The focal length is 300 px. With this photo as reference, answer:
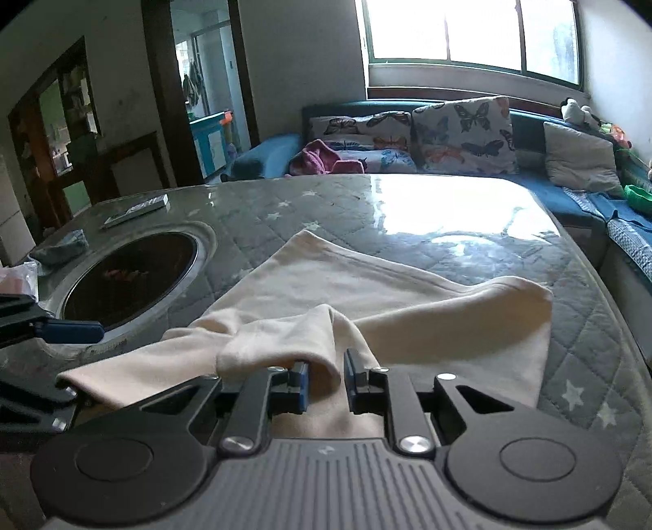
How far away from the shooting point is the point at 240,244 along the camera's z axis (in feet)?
1.254

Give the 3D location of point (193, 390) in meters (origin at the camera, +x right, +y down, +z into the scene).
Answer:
(-0.040, 0.032, 0.082)

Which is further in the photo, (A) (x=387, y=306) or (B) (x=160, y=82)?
(B) (x=160, y=82)

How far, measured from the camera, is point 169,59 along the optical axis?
1.679m

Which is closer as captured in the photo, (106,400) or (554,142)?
(106,400)

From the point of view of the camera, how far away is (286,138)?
1.597m

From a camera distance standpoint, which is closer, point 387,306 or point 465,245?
point 387,306

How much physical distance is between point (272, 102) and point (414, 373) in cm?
206.9

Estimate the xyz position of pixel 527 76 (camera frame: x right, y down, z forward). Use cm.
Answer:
(168.2, -173.5, 166.2)

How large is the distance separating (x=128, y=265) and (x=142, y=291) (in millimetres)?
97

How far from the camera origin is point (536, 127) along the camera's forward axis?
1.363 meters

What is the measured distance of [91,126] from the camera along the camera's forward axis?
2069 mm

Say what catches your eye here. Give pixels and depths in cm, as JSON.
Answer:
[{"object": "remote", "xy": [137, 210], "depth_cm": 54.5}]

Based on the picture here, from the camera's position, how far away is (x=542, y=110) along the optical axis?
1.557 metres

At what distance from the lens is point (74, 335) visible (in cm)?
16.7

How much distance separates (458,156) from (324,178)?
1294 millimetres

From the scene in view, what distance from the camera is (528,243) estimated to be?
0.317m

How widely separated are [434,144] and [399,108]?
31.8cm
